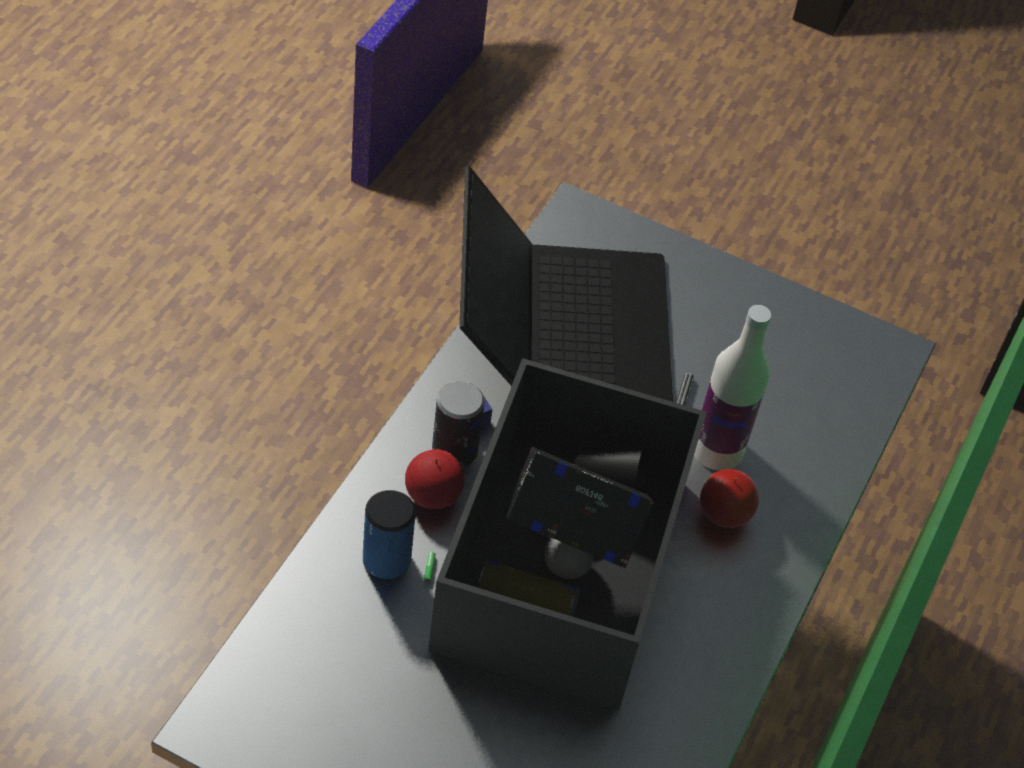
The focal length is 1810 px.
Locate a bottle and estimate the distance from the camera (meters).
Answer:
(735,395), 2.464 meters

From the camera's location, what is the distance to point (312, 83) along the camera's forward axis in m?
3.994

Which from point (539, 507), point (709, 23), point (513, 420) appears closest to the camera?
point (539, 507)

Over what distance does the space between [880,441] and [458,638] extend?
73.6 centimetres

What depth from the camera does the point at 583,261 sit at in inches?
110.60

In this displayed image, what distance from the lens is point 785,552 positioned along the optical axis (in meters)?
2.519

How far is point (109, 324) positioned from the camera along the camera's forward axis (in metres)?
3.515

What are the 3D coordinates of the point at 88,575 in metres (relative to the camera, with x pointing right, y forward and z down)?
(-0.738, 3.160, 0.334)

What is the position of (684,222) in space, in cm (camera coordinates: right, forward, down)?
(36.5, 383.6, -34.1)

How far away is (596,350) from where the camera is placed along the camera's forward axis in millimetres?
2699

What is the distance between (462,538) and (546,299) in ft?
1.841

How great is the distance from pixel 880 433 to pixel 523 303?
561 millimetres

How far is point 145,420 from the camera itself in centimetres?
338.0

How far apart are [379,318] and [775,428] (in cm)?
115.3

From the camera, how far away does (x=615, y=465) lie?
246.5cm

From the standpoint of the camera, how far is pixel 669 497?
8.384 feet

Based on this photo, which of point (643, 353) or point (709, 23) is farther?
point (709, 23)

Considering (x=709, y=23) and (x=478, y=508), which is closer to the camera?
(x=478, y=508)

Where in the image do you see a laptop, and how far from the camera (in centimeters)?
[561,302], 275.3 centimeters
